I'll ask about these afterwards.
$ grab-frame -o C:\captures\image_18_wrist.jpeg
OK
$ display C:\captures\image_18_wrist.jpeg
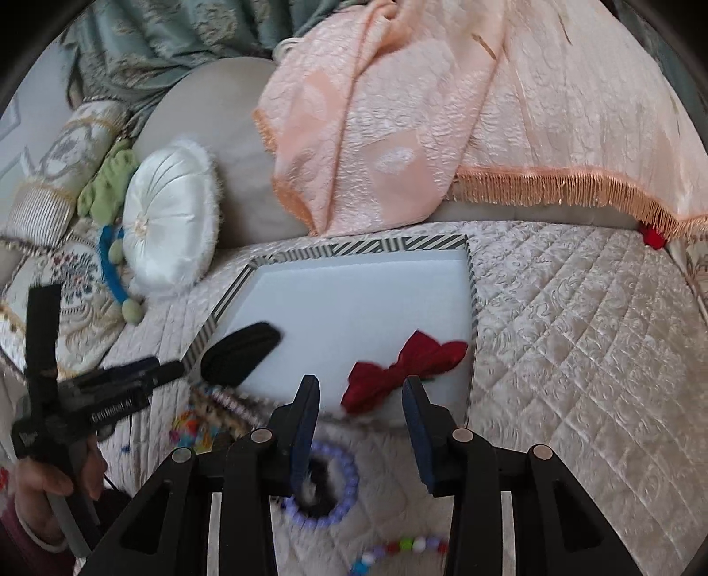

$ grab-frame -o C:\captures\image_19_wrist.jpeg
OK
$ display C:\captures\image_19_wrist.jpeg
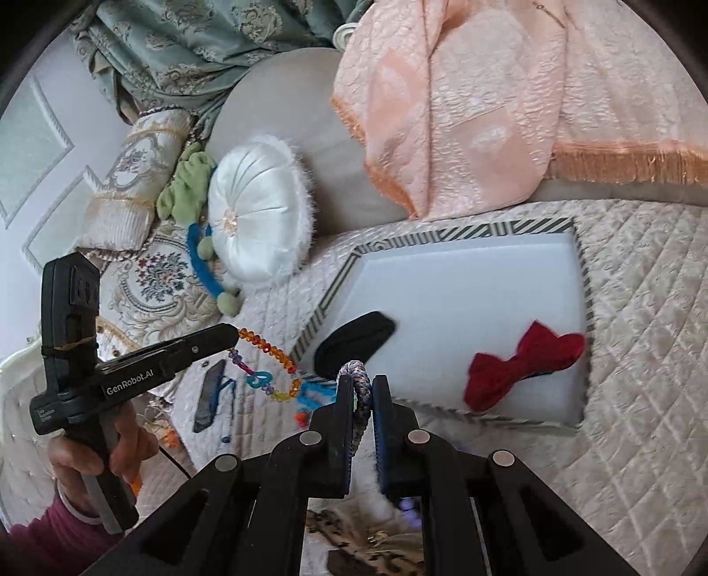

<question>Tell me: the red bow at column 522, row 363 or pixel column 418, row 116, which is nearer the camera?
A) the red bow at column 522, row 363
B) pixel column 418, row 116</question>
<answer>A)</answer>
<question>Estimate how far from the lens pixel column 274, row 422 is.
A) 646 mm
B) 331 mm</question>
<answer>B)</answer>
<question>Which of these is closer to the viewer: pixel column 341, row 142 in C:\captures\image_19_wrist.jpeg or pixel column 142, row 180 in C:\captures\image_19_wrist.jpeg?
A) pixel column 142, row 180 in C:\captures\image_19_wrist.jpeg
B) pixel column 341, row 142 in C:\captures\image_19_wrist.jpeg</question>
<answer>B)</answer>
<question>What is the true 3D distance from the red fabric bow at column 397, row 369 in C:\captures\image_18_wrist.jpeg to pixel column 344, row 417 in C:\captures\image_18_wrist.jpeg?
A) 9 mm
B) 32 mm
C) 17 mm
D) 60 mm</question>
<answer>D)</answer>
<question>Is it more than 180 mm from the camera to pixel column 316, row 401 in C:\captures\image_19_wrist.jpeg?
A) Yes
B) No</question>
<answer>A)</answer>
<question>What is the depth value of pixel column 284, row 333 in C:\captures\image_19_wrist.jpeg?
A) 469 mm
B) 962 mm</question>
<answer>A)</answer>
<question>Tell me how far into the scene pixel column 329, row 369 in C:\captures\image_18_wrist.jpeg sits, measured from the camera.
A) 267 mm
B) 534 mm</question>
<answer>A)</answer>
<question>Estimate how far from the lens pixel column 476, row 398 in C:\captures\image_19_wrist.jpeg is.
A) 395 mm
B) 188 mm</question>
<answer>B)</answer>
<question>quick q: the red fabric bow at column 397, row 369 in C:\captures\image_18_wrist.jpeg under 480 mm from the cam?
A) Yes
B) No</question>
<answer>A)</answer>
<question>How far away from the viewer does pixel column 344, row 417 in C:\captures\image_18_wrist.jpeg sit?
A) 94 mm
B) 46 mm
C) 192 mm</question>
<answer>C)</answer>
